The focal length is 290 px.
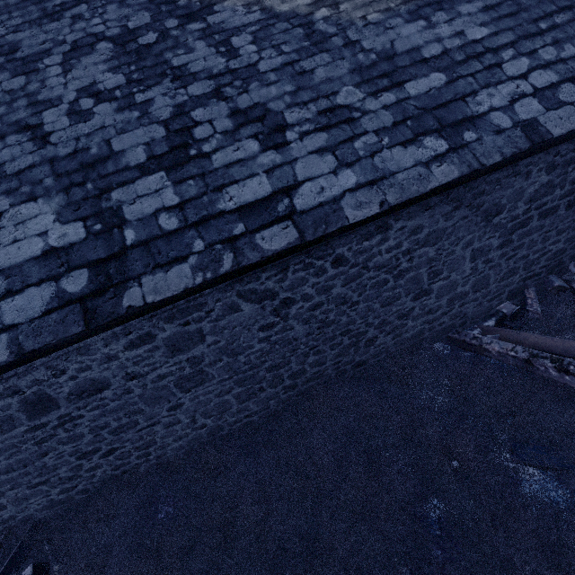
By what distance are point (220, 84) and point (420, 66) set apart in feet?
8.44

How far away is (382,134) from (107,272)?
136 inches

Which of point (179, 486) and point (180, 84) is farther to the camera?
point (179, 486)

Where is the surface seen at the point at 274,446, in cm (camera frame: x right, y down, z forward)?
(-17, 214, 386)

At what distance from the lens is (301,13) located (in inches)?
156

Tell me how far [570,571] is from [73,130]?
263 inches

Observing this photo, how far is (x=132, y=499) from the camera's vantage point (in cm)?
400

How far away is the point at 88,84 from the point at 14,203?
1.79 m

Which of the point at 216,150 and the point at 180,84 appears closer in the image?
the point at 216,150

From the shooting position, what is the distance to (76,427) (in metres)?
3.59

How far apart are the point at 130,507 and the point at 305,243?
14.3ft

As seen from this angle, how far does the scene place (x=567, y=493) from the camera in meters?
2.93

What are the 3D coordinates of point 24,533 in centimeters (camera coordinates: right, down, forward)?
(-364, 340, 398)

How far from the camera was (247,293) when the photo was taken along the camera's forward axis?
11.1 ft

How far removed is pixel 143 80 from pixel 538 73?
5016 mm

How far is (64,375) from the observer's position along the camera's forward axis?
3.21m

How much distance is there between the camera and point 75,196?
325cm

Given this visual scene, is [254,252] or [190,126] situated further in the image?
[190,126]

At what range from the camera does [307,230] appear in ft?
10.1

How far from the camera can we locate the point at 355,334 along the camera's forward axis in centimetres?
421

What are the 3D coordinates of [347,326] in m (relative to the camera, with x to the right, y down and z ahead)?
(0.85, 0.56, 4.09)

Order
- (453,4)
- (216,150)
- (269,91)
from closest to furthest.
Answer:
1. (216,150)
2. (269,91)
3. (453,4)

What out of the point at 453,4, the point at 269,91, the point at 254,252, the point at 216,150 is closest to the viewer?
the point at 254,252
